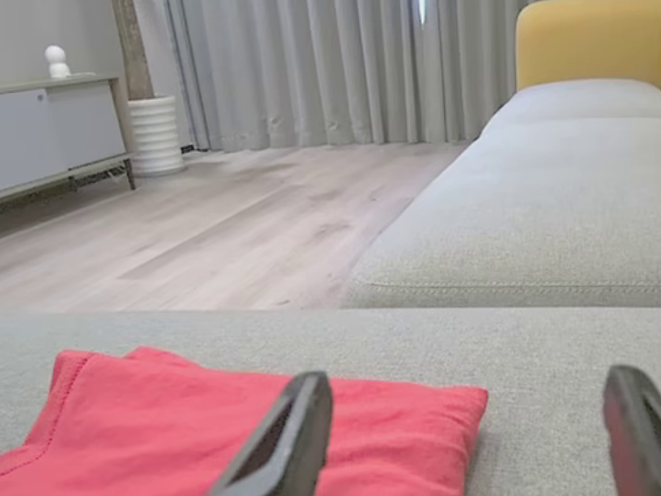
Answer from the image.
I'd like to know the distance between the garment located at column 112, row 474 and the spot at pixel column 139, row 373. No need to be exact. 0.06m
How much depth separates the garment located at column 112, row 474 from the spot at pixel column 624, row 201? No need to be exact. 0.47m
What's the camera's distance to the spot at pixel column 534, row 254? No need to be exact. 0.67m
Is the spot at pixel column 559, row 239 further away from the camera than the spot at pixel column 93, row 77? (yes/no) no
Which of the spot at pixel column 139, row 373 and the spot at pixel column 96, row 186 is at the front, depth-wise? the spot at pixel column 139, row 373
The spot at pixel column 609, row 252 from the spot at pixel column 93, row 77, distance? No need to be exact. 2.81m
